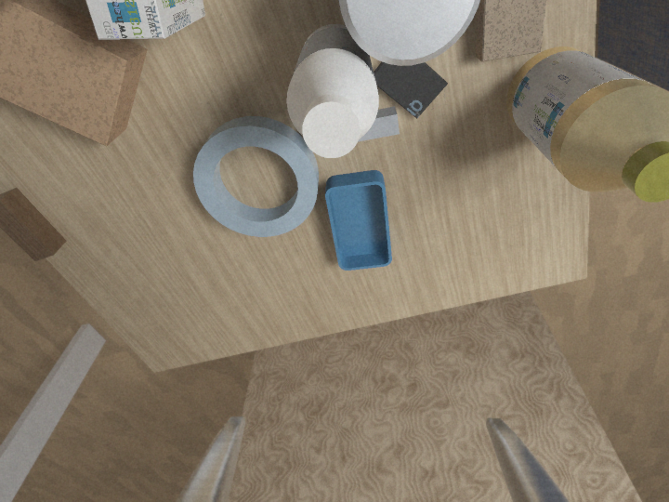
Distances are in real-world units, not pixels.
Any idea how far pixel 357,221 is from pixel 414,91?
Around 5.4 in
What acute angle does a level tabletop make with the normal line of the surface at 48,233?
Around 0°
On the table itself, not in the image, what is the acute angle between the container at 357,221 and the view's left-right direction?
Around 81°
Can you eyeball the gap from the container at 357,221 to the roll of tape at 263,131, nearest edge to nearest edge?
Around 0.3 in
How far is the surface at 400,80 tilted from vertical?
Around 90°
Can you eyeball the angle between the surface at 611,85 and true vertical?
Around 0°
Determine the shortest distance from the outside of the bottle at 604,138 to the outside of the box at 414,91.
Around 2.1 in
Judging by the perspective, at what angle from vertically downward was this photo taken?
Around 37°
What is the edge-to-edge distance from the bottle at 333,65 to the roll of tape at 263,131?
Around 1.5 in
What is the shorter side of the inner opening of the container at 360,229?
Around 1.9 in
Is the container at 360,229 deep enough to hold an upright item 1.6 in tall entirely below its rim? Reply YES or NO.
NO
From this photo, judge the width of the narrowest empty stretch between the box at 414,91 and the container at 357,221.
Around 2.3 in
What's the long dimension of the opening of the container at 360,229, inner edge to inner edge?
Around 3.6 in
